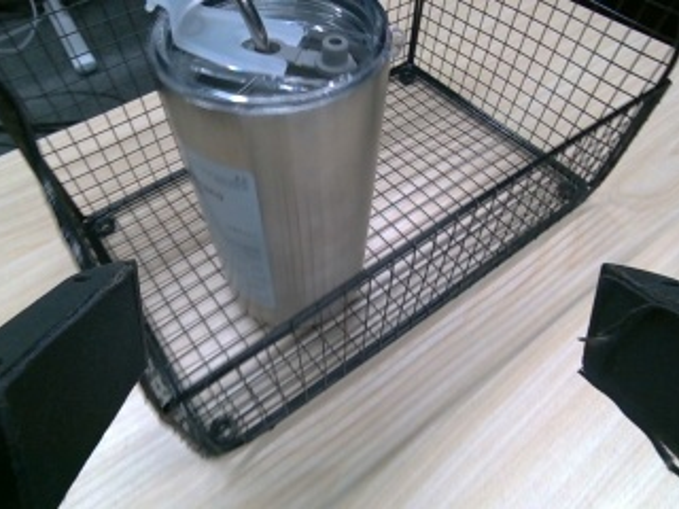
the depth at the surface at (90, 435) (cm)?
Maybe 7.1 cm.
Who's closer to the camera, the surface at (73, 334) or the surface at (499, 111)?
The closer one is the surface at (73, 334).
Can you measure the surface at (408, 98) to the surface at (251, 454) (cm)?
Roughly 32.3 cm.
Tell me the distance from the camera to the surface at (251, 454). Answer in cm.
Its depth is about 24.9 cm.
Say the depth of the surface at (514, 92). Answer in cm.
The camera is 42.6 cm from the surface at (514, 92).
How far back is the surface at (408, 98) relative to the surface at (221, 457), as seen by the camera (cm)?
Estimated 17.2 cm.
